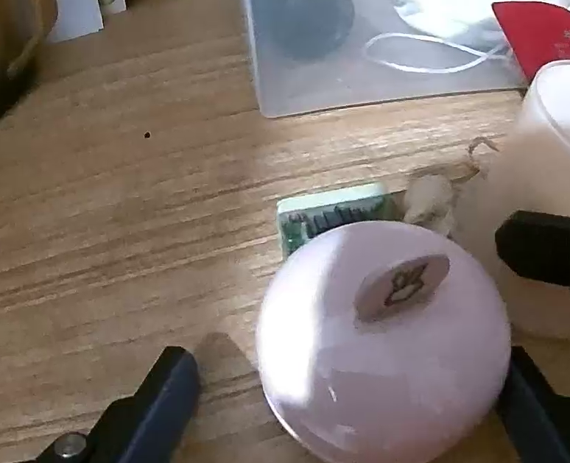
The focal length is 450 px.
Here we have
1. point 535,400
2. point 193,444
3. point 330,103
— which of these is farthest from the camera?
point 330,103

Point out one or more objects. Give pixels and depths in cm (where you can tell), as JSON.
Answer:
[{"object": "clear plastic bin", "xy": [449, 2]}, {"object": "round pale-pink jar", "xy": [384, 347], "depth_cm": 8.4}, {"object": "small green box", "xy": [324, 216]}]

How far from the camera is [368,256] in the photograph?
0.10 m

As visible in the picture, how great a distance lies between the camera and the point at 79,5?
0.776 ft

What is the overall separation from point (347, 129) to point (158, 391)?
0.428 ft

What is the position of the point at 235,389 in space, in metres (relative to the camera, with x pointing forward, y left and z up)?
(0.121, 0.015, -0.044)

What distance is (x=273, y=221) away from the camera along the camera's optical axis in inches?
6.14

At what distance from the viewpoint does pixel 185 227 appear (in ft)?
0.51

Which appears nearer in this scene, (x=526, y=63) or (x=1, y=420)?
(x=1, y=420)

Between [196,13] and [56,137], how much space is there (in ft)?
0.40

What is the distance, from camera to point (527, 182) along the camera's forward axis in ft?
0.33

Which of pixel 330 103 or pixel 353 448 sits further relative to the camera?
pixel 330 103

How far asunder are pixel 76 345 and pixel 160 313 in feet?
0.10

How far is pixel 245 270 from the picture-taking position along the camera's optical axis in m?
0.14

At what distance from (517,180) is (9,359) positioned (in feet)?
0.54

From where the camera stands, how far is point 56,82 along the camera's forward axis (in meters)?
0.22

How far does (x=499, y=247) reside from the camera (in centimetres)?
10.3

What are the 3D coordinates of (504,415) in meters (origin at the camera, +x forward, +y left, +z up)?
(0.094, -0.052, -0.045)
